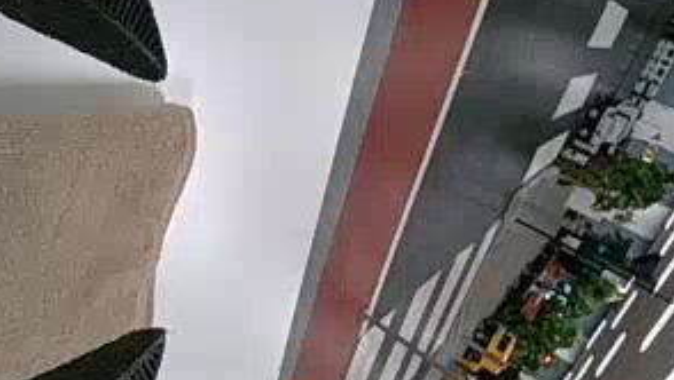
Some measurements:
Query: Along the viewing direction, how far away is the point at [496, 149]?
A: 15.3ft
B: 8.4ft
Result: A
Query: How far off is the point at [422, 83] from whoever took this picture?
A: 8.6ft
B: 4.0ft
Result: A
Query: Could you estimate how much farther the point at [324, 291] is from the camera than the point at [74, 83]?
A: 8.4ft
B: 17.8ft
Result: A
